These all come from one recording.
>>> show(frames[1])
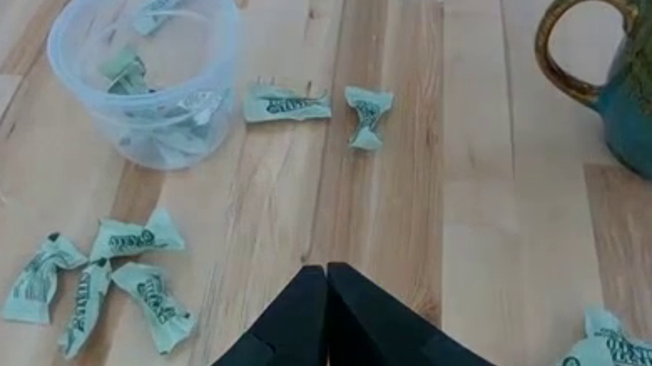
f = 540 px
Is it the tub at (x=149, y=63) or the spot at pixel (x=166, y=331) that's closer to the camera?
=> the spot at pixel (x=166, y=331)
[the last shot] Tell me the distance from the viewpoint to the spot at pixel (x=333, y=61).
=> 39.8 cm
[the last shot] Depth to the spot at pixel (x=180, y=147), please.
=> 31.9 cm
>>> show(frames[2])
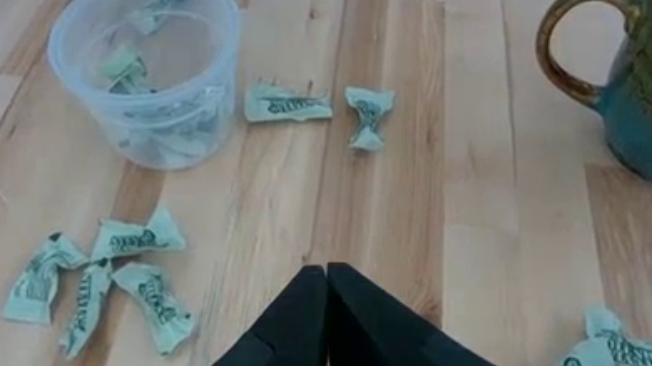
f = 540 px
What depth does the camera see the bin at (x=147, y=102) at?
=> 27.2 cm
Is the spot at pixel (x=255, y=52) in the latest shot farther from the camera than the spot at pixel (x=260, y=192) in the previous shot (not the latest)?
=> yes
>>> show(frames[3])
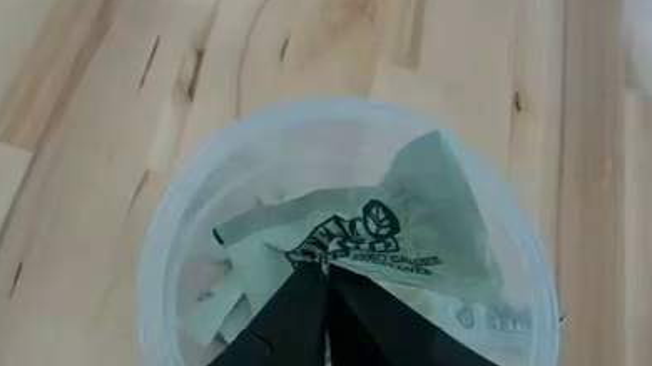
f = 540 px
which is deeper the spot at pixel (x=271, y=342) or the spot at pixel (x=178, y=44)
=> the spot at pixel (x=178, y=44)
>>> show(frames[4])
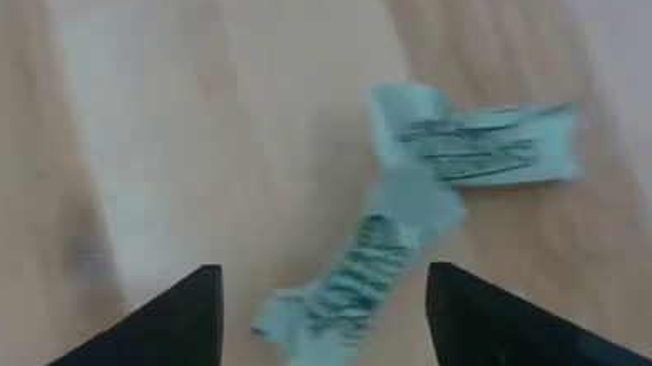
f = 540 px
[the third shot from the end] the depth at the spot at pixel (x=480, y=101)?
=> 38.2 cm
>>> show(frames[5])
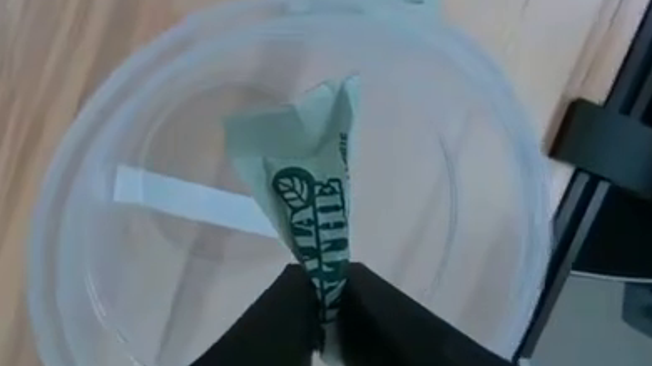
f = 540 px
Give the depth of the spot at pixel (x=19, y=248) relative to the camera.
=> 16.0 cm
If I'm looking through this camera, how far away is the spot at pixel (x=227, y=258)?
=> 18.4 cm
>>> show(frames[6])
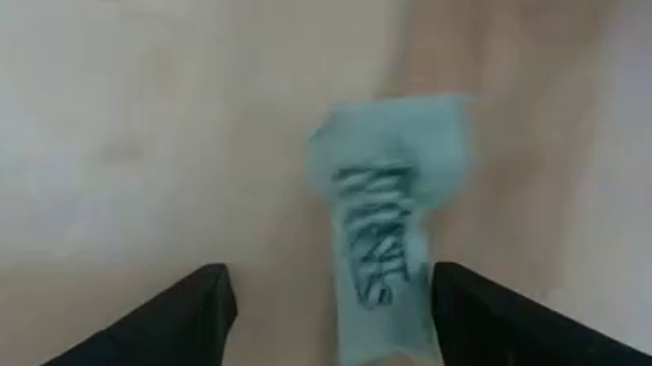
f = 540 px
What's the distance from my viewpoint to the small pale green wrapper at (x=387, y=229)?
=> 10.4 cm
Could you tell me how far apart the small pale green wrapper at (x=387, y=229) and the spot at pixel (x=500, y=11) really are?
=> 4.9 cm
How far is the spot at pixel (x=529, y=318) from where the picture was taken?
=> 8.1 cm
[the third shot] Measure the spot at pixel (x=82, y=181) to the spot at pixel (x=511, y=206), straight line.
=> 15.7 cm
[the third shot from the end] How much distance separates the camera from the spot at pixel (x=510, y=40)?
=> 14.4 cm
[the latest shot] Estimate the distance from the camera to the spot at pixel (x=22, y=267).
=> 9.7 cm
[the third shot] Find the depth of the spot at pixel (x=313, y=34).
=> 25.8 cm
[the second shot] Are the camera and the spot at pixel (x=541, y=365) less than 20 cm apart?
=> no
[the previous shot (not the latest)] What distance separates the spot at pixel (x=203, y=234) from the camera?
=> 17.9 cm
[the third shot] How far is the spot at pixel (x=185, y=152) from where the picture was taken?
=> 22.1 cm
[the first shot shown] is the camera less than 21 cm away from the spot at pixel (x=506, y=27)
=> no
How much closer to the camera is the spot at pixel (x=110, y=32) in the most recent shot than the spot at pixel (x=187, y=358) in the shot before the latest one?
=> 8.8 cm
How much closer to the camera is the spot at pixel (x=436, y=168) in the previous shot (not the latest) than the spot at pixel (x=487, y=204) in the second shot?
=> 13.3 cm
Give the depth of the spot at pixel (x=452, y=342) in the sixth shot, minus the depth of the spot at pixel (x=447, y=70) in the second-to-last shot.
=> -10.1 cm
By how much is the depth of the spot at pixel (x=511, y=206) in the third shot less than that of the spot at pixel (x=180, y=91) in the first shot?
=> 12.4 cm
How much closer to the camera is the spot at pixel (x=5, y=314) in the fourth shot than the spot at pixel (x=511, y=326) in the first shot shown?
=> 17.0 cm
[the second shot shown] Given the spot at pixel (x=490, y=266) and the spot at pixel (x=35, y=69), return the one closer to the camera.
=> the spot at pixel (x=490, y=266)
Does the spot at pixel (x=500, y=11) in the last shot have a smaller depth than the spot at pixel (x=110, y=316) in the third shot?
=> yes
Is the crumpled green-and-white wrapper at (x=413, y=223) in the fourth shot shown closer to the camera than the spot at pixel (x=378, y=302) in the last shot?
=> no
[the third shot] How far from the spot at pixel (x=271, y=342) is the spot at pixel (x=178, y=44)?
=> 19.6 cm
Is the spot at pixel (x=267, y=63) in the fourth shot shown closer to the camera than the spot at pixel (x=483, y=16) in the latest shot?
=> no
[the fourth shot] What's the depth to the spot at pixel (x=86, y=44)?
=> 13.7 cm
